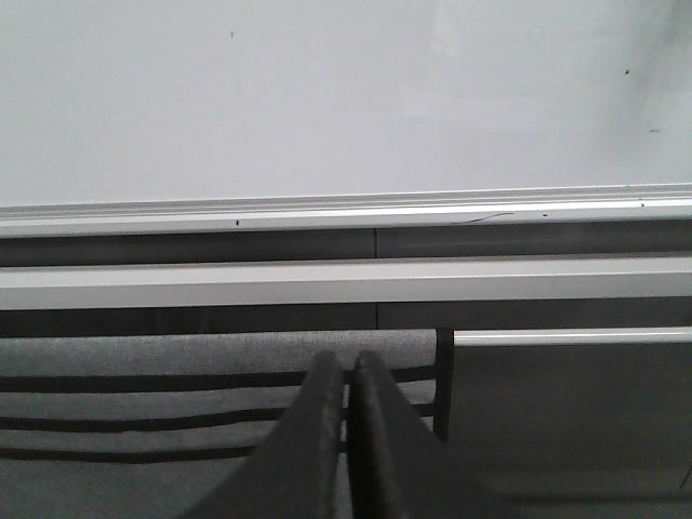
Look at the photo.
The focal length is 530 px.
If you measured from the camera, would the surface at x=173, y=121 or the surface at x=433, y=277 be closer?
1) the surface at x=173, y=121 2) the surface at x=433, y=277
1
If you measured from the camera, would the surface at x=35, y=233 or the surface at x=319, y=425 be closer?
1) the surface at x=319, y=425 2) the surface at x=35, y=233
1
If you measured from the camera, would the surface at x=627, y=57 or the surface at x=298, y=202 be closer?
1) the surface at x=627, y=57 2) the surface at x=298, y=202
1
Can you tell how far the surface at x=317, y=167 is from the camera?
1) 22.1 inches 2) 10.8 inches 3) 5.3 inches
2
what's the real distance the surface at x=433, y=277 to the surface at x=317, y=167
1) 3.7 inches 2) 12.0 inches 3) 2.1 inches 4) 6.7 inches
1
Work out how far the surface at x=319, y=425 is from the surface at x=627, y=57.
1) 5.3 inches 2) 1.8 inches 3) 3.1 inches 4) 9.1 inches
4
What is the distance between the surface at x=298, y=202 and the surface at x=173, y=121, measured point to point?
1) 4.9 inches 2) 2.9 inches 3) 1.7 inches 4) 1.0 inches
2
